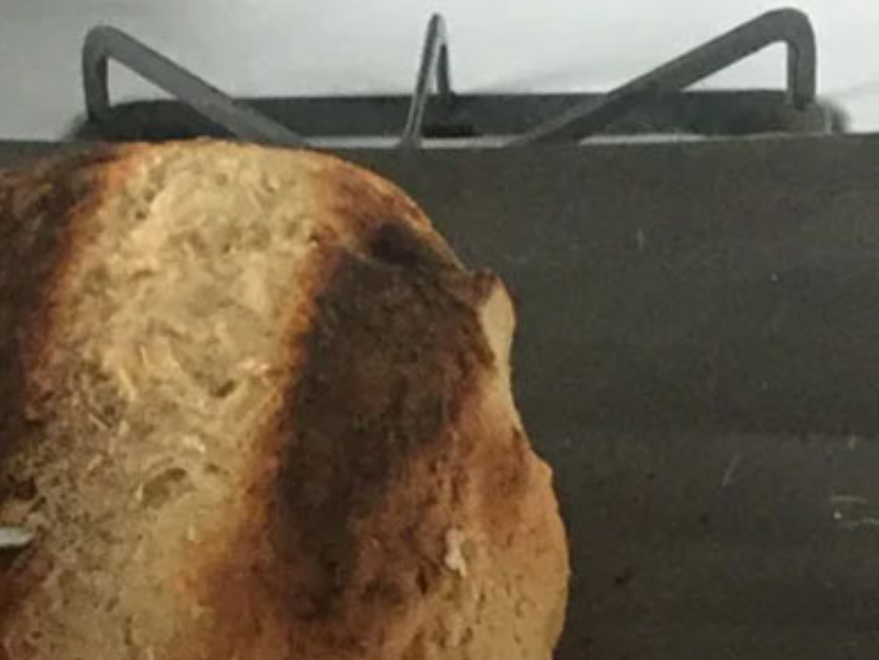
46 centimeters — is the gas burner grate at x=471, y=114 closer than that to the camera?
Nope
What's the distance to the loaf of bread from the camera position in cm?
About 87.2 centimeters
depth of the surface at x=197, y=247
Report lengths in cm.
About 91.8 centimeters
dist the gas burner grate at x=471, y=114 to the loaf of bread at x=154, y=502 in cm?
About 32.2 centimeters
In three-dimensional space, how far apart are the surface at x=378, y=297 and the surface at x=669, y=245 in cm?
About 16.9 centimeters
